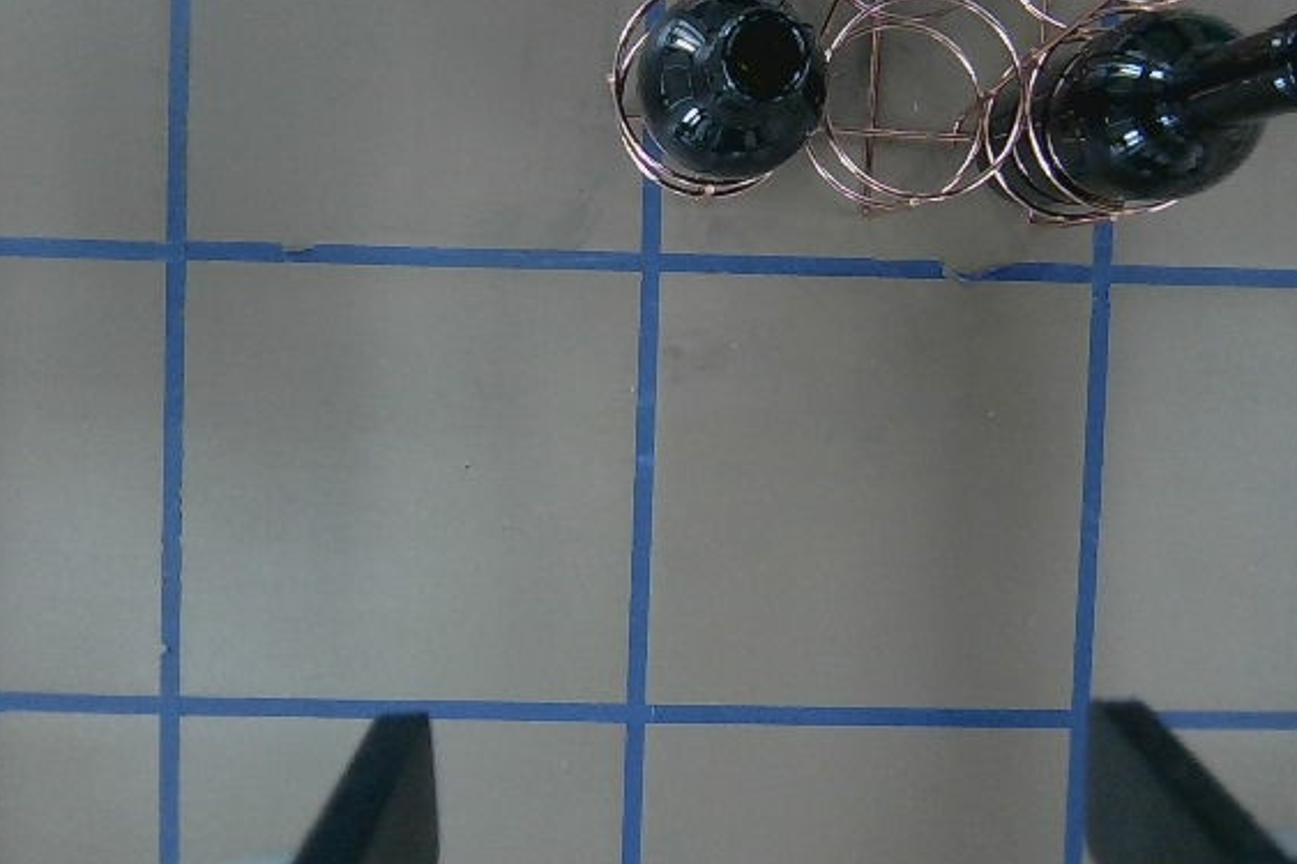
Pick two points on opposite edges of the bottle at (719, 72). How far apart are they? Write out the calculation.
Real size: about 6.8 cm
Edges: (665, 18), (796, 150)
Apparent size = sqrt((796 - 665)^2 + (150 - 18)^2) = 186 px
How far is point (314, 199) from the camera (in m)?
0.547
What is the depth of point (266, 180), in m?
0.546
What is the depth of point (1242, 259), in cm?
56.0
